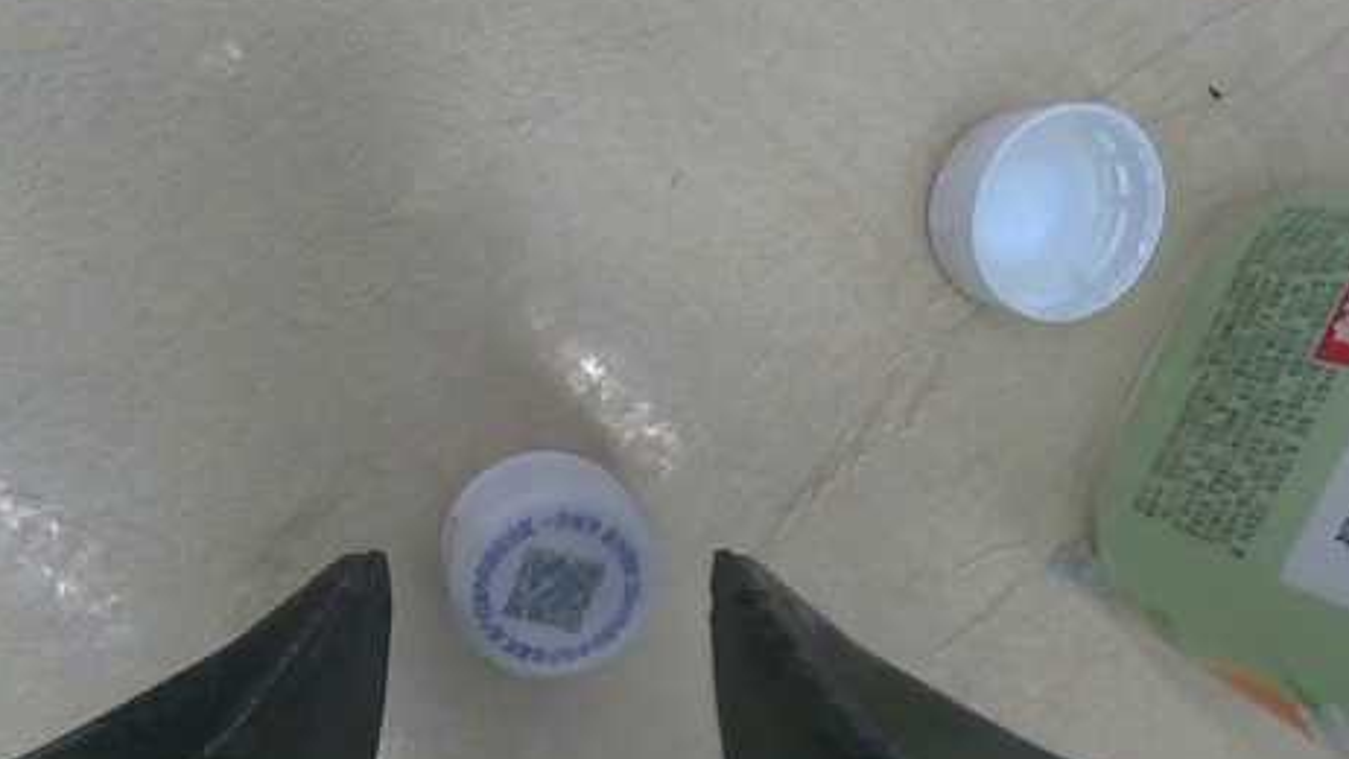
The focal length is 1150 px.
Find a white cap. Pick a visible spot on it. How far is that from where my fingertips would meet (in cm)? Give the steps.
Where the fingertips would meet: at (543, 579), depth ≈ 14.9 cm
White cap: at (1046, 205), depth ≈ 16.5 cm
Forward = object depth - fingertip depth = 16.5 - 14.9 = 1.6 cm
Right of the fingertips ≈ 7.3 cm
Down from the fingertips ≈ -5.2 cm
Straight-line distance = √(forward² + right² + down²) = √(1.6² + 7.3² + (-5.2)²) = 9.1 cm
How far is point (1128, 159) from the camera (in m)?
0.164
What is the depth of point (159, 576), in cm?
16.3
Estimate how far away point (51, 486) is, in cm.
15.6
